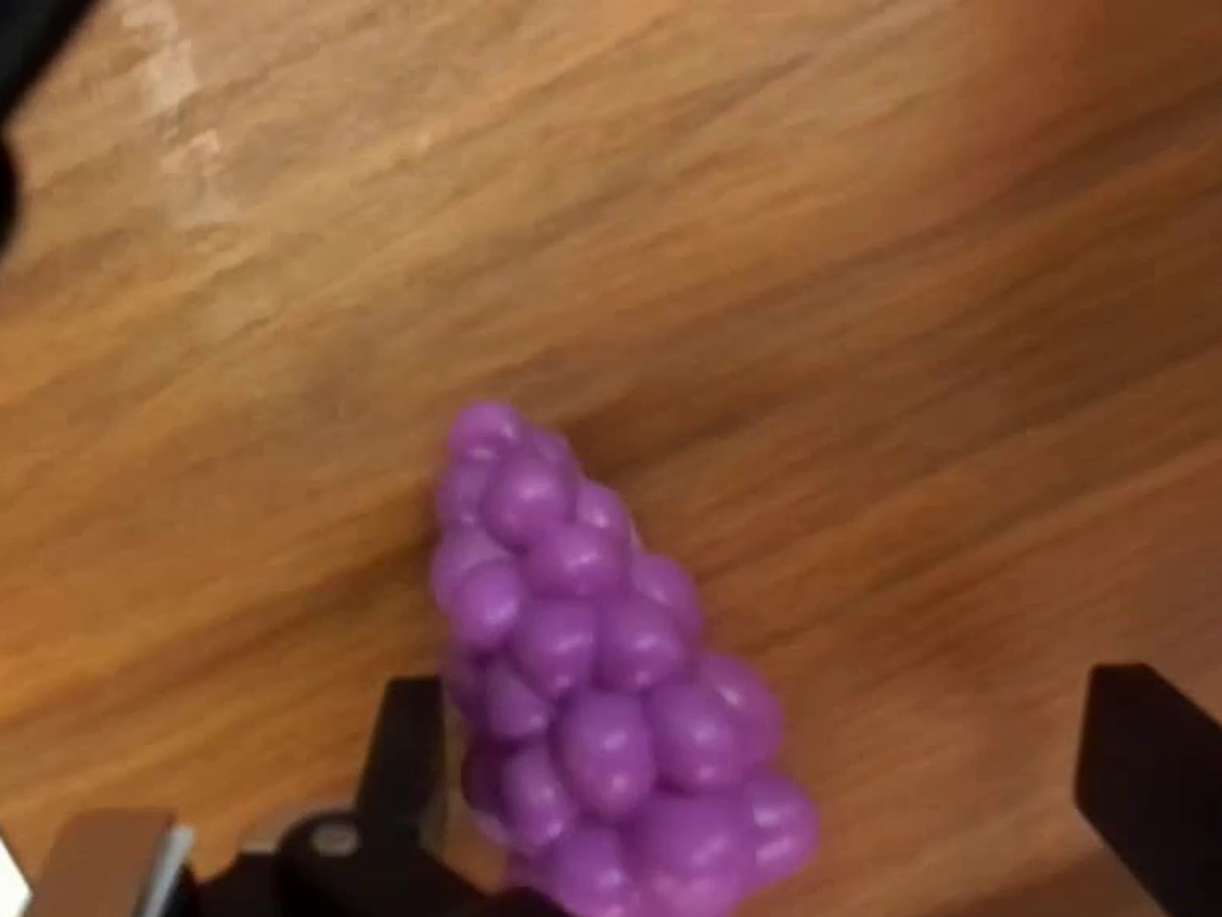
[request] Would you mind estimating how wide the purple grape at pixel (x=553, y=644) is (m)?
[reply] 0.011
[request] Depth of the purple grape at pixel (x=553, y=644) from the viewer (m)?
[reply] 0.149
